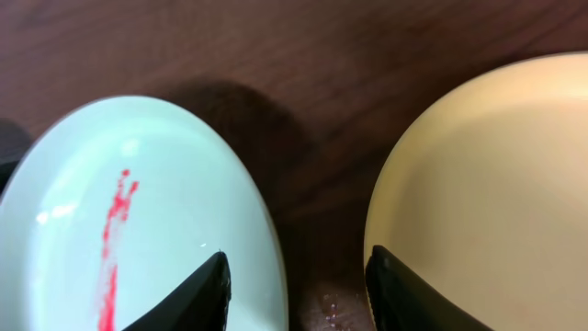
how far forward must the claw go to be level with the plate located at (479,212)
About 1.8 inches
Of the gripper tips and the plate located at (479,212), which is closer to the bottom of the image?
The gripper tips
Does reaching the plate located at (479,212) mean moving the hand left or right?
Right
